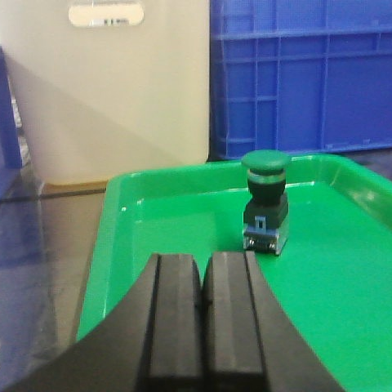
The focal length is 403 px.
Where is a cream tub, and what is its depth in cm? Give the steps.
Position in the image: (105, 82)
Opposite edges: (13, 92), (208, 92)
Size in the image = 208 - 13 = 195 px
Physical size ≈ 22.1 cm
Depth = focal length * physical size / size in the image = 403 * 22.1 / 195 = 45.7 cm
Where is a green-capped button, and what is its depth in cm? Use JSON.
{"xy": [265, 200], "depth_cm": 30.0}
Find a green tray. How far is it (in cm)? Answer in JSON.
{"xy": [374, 286], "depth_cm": 26.7}
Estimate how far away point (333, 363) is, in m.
0.207
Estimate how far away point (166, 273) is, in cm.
9.8
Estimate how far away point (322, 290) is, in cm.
26.6
